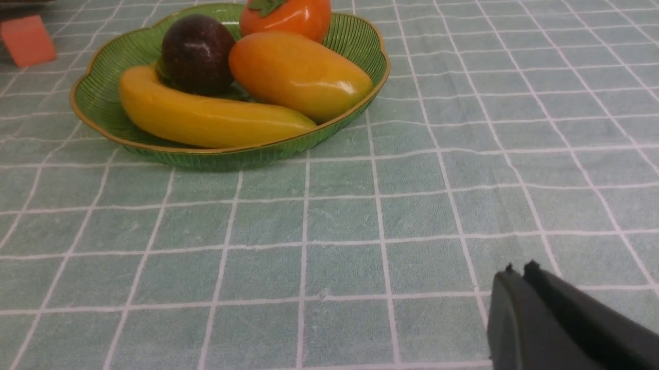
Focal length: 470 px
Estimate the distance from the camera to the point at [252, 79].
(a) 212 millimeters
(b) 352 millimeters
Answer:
b
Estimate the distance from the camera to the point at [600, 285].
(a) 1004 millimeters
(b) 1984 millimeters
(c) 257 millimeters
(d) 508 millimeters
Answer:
c
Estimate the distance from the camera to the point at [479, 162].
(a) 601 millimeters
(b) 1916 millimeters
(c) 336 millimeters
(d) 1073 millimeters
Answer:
c
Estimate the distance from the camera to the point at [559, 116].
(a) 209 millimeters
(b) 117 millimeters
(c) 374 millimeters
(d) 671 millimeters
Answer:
c
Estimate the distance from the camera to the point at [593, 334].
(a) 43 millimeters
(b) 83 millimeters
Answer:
b
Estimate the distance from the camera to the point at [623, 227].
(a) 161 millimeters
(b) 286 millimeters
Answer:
b
